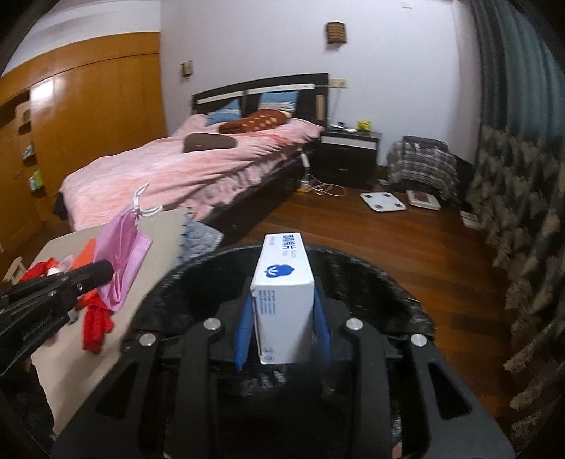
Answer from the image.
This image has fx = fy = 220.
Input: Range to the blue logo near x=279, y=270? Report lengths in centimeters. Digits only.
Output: 11.8
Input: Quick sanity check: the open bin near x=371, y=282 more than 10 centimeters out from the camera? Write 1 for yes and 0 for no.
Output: 1
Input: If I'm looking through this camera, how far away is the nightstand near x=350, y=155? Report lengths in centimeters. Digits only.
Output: 164.1
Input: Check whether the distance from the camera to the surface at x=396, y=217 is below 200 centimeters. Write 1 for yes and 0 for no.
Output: 1
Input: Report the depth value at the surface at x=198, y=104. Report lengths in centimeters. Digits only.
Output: 244.5
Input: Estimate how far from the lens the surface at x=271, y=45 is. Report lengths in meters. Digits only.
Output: 1.690
